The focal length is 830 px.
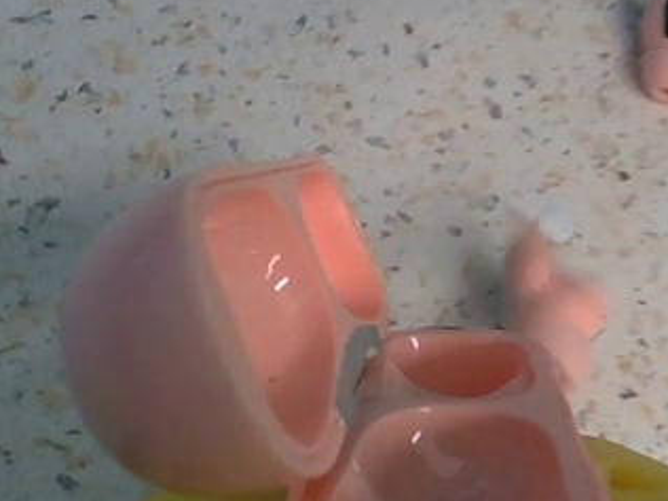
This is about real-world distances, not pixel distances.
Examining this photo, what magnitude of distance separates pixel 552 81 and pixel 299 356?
10.6 cm

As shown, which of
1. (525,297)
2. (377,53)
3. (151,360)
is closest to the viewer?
(151,360)

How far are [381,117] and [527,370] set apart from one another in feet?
0.249

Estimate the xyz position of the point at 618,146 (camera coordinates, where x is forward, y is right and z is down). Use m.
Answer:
(0.151, 0.054, -0.020)

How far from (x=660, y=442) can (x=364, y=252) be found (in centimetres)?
7.2

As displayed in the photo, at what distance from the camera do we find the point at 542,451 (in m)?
0.061

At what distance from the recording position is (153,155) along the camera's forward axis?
14.2 cm

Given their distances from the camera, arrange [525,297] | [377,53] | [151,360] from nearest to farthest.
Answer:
1. [151,360]
2. [525,297]
3. [377,53]

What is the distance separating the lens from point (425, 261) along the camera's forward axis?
14.1 centimetres

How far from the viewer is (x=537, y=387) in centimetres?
7.5

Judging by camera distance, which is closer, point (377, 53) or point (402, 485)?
point (402, 485)

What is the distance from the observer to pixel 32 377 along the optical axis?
13.1 centimetres

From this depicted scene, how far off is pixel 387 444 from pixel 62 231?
89 mm

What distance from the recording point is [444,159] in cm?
14.7

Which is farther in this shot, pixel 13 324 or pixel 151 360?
pixel 13 324

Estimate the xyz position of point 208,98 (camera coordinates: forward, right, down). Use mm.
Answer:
(146, -22, -27)

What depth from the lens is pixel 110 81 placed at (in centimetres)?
14.5

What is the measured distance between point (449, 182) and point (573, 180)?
24 mm

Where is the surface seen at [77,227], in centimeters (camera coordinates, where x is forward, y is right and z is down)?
(13.8, -4.1, -0.4)

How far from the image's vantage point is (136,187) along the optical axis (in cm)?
14.1

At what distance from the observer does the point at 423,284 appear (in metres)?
0.140

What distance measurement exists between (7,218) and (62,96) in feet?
0.075

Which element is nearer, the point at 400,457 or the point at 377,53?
the point at 400,457
